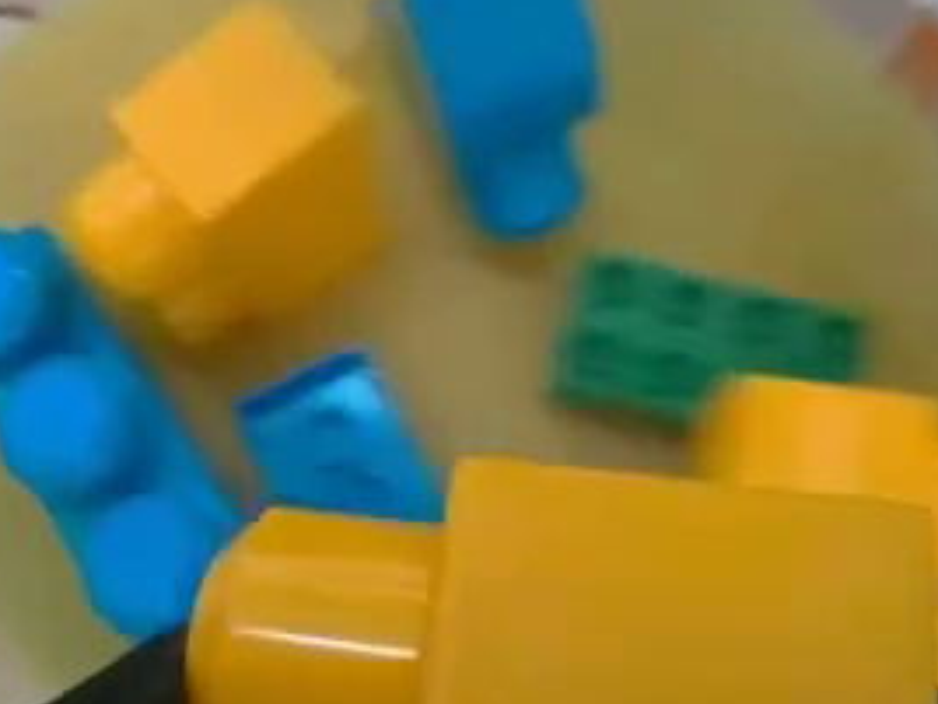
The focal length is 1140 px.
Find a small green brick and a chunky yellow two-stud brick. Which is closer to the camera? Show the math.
Small green brick: pixel (666, 327), depth ≈ 24.4 cm
Chunky yellow two-stud brick: pixel (225, 218), depth ≈ 21.4 cm
Compare the depths: 21.4 < 24.4
Closer: chunky yellow two-stud brick
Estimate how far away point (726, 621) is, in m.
0.085
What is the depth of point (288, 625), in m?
0.090
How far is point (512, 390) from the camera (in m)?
0.266
